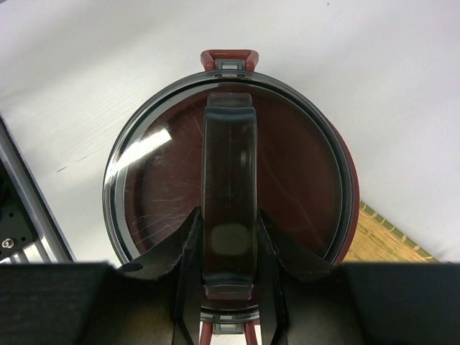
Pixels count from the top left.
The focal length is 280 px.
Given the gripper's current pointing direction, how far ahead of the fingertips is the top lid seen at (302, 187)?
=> About 17 millimeters.
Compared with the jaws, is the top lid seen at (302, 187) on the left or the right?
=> That's right.
